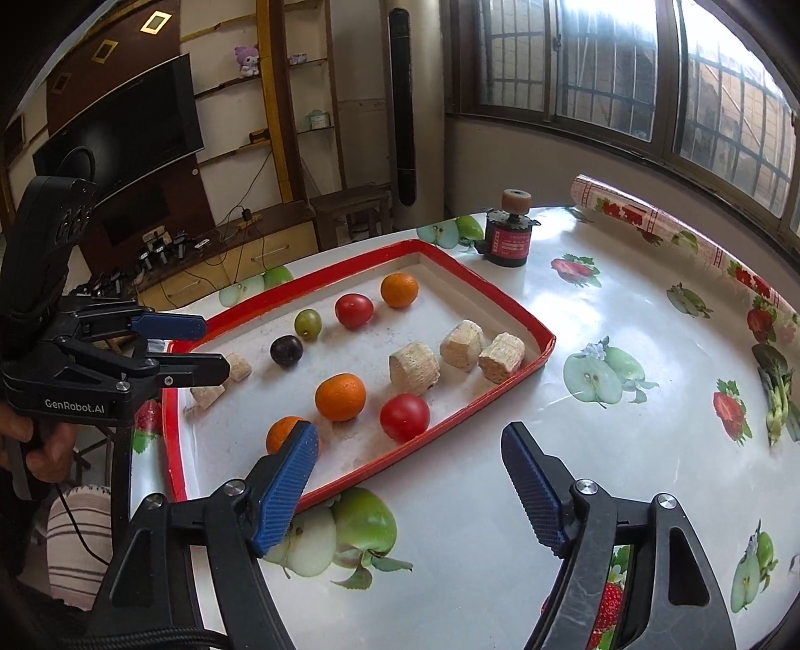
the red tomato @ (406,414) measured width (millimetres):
32
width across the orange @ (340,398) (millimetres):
35
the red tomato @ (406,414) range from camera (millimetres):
186
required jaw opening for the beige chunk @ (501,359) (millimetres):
28
